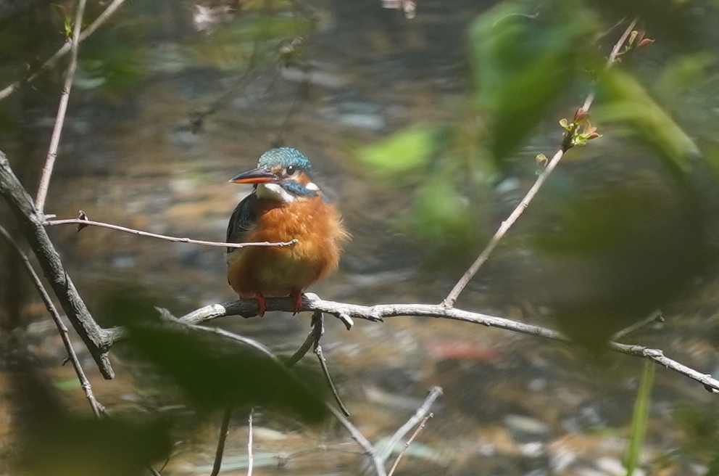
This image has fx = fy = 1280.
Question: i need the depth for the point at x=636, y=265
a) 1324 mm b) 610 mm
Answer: b)

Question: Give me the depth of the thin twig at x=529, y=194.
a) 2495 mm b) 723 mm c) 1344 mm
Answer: b)

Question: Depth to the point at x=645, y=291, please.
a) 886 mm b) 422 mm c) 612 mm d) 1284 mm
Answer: c)

